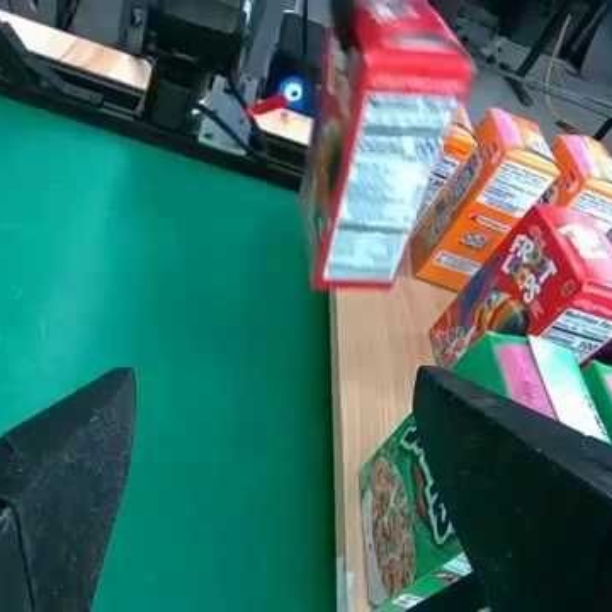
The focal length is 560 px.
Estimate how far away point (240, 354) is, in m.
0.39
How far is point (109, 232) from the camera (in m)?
0.44
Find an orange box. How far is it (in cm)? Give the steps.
Location: (502, 181)
Edges: (438, 285), (533, 124)
Span in the image = √((533 - 438)² + (285 - 124)²) = 187 px
True span ≈ 13.4 cm
Distance = focal length · true span / span in the image = 560 · 13.4 / 187 = 40.1 cm
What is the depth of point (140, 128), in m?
0.54
